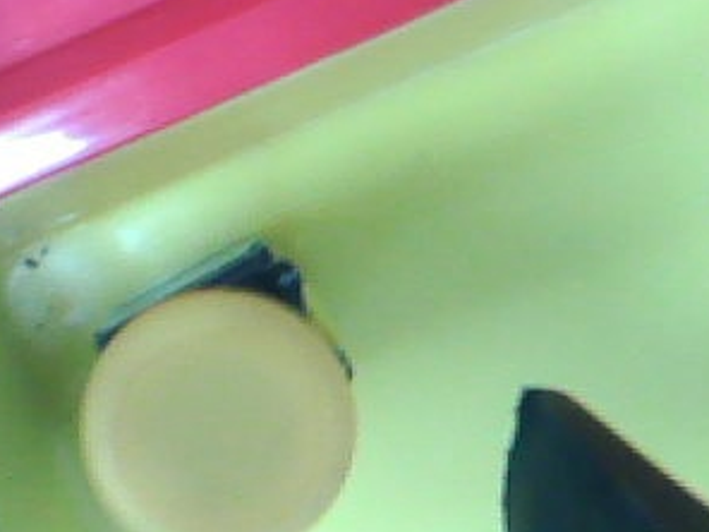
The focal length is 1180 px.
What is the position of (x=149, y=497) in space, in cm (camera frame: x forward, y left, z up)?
(16.7, 2.9, -3.2)

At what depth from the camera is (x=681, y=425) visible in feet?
0.842

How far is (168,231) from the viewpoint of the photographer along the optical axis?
239 mm

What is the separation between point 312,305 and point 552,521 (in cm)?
13.9

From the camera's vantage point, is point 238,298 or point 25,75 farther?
point 25,75

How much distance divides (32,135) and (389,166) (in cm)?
7.5

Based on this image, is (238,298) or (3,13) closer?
(238,298)

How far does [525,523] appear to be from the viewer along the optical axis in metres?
0.115

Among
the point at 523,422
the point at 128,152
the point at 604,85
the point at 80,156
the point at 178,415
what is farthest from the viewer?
the point at 604,85

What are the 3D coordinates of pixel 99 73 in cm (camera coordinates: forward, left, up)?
(20.6, 4.5, 3.4)

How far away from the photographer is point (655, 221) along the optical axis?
9.89 inches

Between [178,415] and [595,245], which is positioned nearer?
[178,415]

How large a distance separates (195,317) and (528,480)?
6.6 centimetres

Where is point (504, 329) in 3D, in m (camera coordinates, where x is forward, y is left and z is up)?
(0.250, -0.030, -0.013)

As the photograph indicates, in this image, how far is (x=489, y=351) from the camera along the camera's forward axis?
0.250m

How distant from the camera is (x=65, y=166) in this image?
20.5 cm

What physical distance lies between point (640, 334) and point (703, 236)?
0.024m

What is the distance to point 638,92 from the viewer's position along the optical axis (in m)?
0.248

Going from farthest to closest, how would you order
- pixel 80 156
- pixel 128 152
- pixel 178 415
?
pixel 128 152 → pixel 80 156 → pixel 178 415

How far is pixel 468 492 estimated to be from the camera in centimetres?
25.3

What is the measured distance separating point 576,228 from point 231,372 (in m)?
0.106

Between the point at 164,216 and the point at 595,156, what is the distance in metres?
0.089

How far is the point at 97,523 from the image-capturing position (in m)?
0.240
